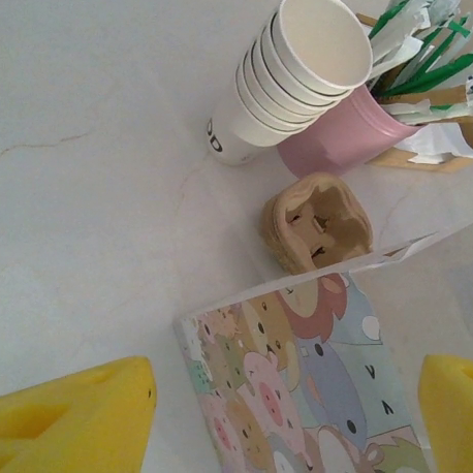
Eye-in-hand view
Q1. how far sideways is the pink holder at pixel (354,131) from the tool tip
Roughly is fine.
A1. 3 in right

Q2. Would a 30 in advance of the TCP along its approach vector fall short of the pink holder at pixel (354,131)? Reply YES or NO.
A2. NO

